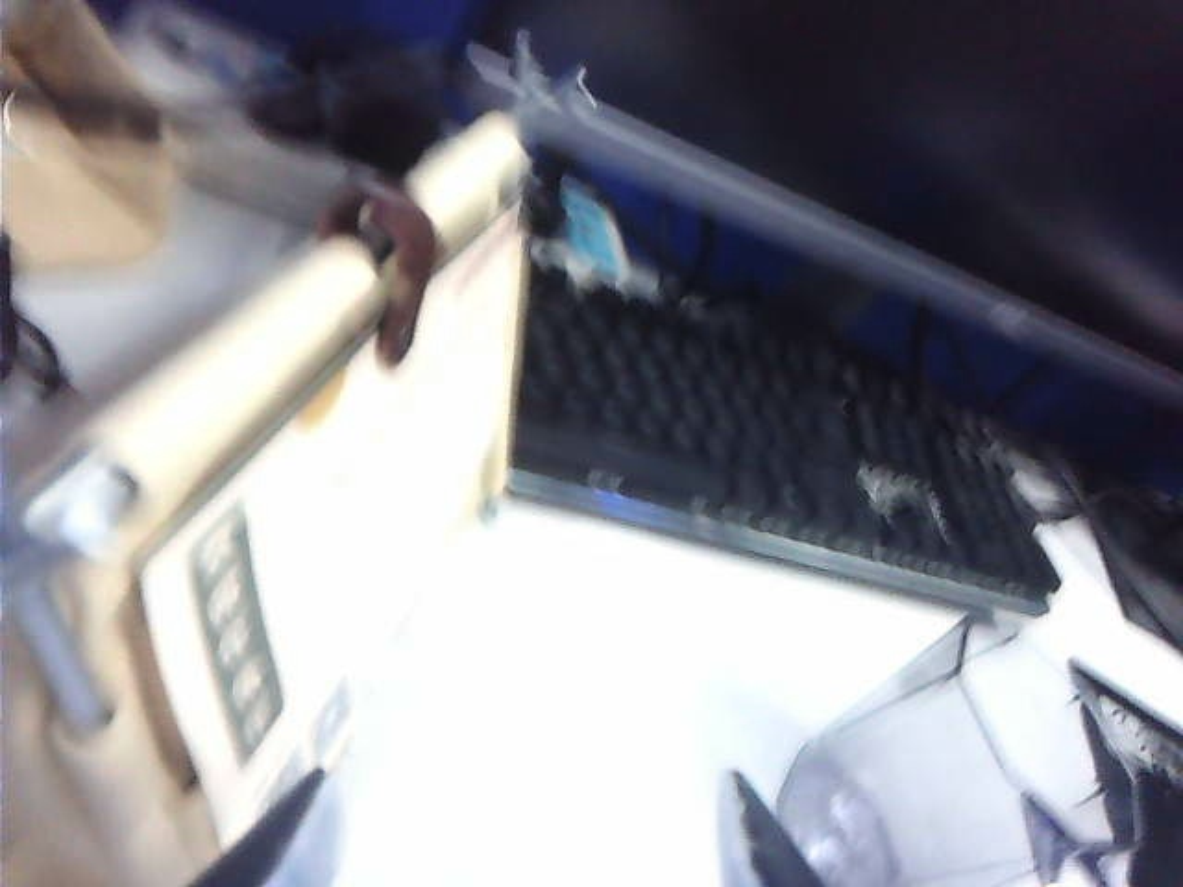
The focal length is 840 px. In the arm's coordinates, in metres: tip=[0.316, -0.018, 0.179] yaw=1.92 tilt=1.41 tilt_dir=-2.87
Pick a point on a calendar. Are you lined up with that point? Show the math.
Calendar: at (352, 499)
Spot straight below the gripper: below the image
Error right in the image ≈ -0.025 m
Error up in the image ≈ 0.086 m
Image right, in the arm's axes = (cos(yaw), sin(yaw)) = (cos(1.92), sin(1.92)) = (-0.342, 0.940)
Image up, in the arm's axes = (-sin(yaw), cos(yaw)) = (-0.940, -0.342)
Move = error right × image right + error up × image up = -0.025 × (-0.342, 0.940) + 0.086 × (-0.940, -0.342) = (-0.072, -0.053) m
Goal = tip + move = (0.316, -0.018) + (-0.072, -0.053) = (0.244, -0.071) m
Distance to move = √((-0.072)² + (-0.053)²) = 0.089 m
Lined up (within 0.02 m)? 0.089 ≥ 0.02, so no
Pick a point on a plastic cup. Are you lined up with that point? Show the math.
Plastic cup: at (925, 784)
Spot straight below the gripper: below the image
Error right in the image ≈ 0.179 m
Error up in the image ≈ 0.096 m
Image right, in the arm's axes = (cos(yaw), sin(yaw)) = (cos(1.92), sin(1.92)) = (-0.342, 0.940)
Image up, in the arm's axes = (-sin(yaw), cos(yaw)) = (-0.940, -0.342)
Move = error right × image right + error up × image up = 0.179 × (-0.342, 0.940) + 0.096 × (-0.940, -0.342) = (-0.151, 0.135) m
Goal = tip + move = (0.316, -0.018) + (-0.151, 0.135) = (0.165, 0.117) m
Distance to move = √((-0.151)² + 0.135²) = 0.203 m
Lined up (within 0.02 m)? 0.203 ≥ 0.02, so no
